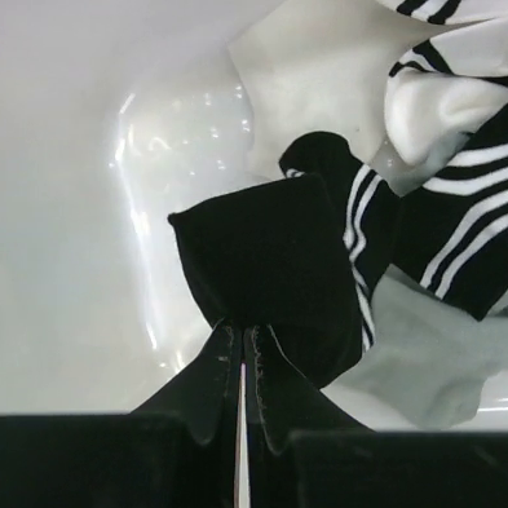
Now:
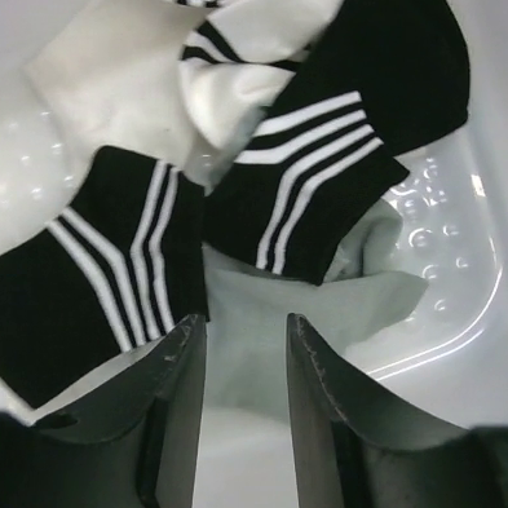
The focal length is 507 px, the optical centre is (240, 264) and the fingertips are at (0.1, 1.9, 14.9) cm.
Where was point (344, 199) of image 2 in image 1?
out of view
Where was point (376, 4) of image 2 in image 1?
out of view
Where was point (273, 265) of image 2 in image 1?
[437, 288]
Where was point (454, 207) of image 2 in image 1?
out of view
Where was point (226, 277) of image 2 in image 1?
[386, 283]
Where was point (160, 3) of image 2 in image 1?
[377, 4]
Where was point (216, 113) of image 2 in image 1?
[413, 129]
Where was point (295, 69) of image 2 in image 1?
out of view
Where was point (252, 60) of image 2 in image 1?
[467, 74]
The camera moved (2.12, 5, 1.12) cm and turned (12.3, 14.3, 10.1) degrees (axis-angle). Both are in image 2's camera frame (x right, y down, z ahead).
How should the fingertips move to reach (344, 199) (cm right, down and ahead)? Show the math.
In image 1: out of view, so can't triangulate
Depth: about 21.1 cm
Right of the camera = (x - centre x) * depth / focal length = (344 - 240) * 21.1 / 507 = 4.3 cm
Down from the camera = (y - centre y) * depth / focal length = (199 - 264) * 21.1 / 507 = -2.7 cm
Offset = (right, down, depth) - fingertips = (4.3, -2.7, 21.1) - (0.1, 1.9, 14.9) = (4.2, -4.6, 6.2) cm
Is that point where the fingertips would close? no
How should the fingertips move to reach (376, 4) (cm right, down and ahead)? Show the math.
In image 1: out of view, so can't triangulate
Depth: about 22.2 cm
Right of the camera = (x - centre x) * depth / focal length = (376 - 240) * 22.2 / 507 = 6.0 cm
Down from the camera = (y - centre y) * depth / focal length = (4 - 264) * 22.2 / 507 = -11.4 cm
Offset = (right, down, depth) - fingertips = (6.0, -11.4, 22.2) - (0.1, 1.9, 14.9) = (5.9, -13.3, 7.3) cm
Is that point where the fingertips would close? no
